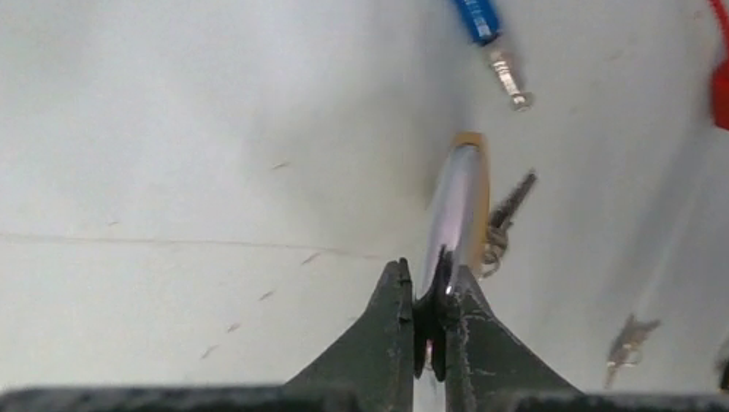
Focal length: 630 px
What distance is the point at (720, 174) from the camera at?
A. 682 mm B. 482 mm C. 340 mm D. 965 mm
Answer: C. 340 mm
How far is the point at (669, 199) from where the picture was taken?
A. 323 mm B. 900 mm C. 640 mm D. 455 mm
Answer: A. 323 mm
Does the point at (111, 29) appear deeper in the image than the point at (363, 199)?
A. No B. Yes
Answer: A. No
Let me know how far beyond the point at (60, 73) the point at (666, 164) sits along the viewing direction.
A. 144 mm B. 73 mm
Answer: A. 144 mm
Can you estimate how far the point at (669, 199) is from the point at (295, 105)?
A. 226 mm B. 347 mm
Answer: A. 226 mm
